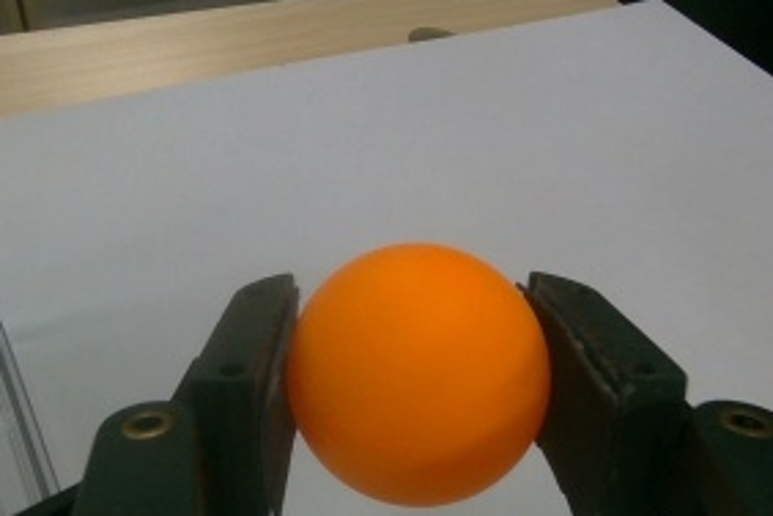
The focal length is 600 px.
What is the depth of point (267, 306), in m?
0.089
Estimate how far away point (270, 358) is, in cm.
7.7
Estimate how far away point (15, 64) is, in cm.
34.0
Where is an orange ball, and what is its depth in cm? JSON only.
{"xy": [420, 369], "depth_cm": 6.8}
